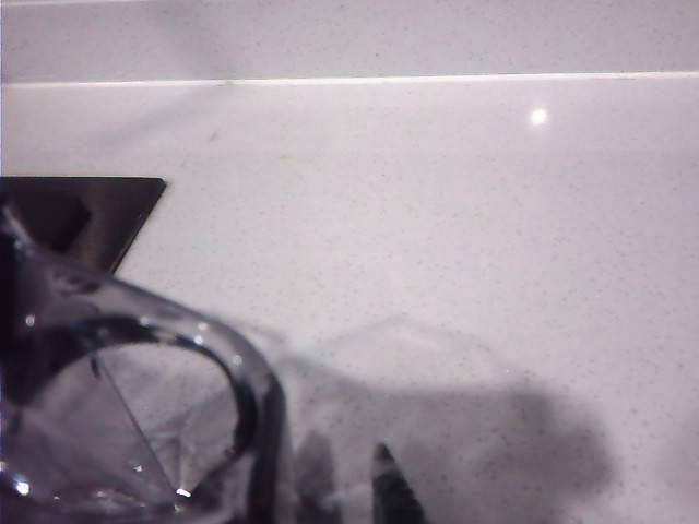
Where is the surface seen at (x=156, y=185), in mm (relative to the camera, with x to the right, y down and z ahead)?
(-97, -37, 242)

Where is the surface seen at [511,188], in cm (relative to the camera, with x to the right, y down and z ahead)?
(7.2, -3.3, 22.9)

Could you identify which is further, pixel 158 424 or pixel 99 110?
pixel 99 110

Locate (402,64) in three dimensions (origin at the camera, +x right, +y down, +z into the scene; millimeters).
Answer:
(29, -120, 306)

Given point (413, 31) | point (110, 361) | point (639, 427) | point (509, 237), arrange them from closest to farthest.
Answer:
1. point (639, 427)
2. point (110, 361)
3. point (509, 237)
4. point (413, 31)

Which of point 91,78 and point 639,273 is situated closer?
point 639,273

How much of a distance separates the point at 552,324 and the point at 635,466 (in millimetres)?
50

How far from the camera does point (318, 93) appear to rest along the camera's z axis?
30.9 centimetres

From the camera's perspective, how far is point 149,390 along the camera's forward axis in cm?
16.4

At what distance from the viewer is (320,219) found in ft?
0.726

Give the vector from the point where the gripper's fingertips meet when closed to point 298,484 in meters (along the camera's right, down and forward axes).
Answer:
(-0.007, 0.025, 0.042)

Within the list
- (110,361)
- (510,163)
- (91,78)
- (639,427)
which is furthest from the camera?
(91,78)

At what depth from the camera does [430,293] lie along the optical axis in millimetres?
186

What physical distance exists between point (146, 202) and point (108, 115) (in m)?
0.108

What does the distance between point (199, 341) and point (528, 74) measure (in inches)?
9.81

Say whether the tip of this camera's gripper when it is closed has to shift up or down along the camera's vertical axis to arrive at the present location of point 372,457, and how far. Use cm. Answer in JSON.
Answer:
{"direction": "down", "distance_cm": 1.9}

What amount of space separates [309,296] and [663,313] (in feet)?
0.410

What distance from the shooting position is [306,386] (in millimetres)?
160

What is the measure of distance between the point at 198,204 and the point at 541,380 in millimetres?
167

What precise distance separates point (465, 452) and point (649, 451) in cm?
5.1

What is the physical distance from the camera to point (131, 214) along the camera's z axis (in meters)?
0.225

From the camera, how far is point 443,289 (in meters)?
0.187

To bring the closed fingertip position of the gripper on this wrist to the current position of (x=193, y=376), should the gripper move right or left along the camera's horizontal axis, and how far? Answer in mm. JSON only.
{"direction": "left", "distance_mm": 45}

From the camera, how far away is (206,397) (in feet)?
0.529

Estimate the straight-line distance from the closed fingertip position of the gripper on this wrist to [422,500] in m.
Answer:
0.053

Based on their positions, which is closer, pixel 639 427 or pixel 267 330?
pixel 639 427

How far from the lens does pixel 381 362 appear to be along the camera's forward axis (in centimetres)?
16.5
